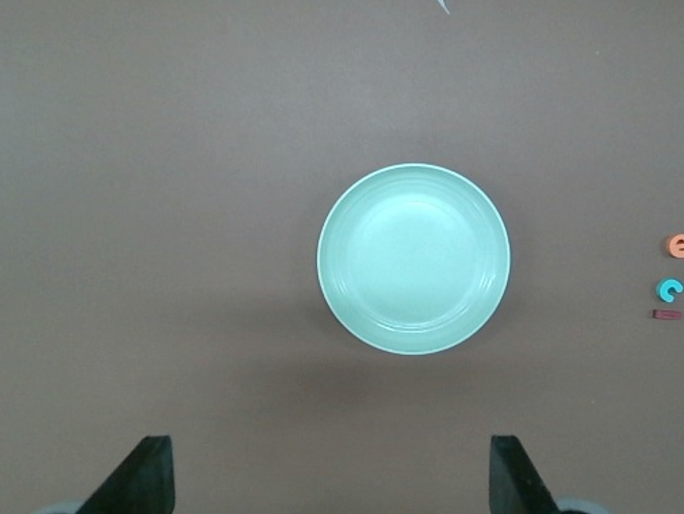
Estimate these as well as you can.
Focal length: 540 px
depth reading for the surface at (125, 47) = 56 cm
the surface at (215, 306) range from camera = 59 cm
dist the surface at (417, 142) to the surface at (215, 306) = 28 cm
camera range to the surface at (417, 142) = 56 cm
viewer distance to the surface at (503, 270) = 54 cm
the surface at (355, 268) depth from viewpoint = 57 cm
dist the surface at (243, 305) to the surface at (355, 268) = 13 cm
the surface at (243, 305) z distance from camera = 59 cm
